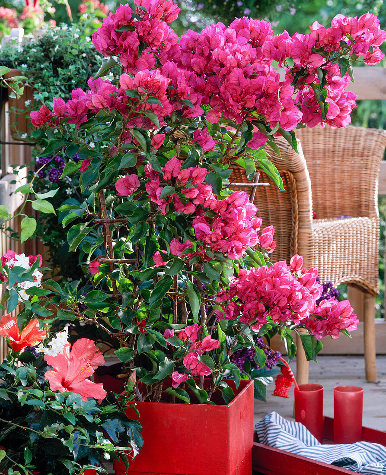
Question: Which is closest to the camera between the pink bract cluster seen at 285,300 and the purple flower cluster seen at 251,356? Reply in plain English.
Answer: Of the pink bract cluster seen at 285,300 and the purple flower cluster seen at 251,356, the shallower in depth is the pink bract cluster.

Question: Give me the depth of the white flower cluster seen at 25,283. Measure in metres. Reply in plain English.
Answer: Judging by eye, the white flower cluster seen at 25,283 is 1.33 m from the camera.

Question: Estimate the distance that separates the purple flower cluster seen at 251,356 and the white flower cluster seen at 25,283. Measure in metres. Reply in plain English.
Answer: Measured in 3D, the distance from the purple flower cluster seen at 251,356 to the white flower cluster seen at 25,283 is 0.72 m.

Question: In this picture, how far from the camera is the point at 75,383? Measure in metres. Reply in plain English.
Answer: The camera sees the point at 75,383 at a depth of 1.28 m.

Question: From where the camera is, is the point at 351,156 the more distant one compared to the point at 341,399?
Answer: Yes

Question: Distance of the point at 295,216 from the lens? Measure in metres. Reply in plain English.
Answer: Along the camera's viewing axis, the point at 295,216 is 2.00 m out.

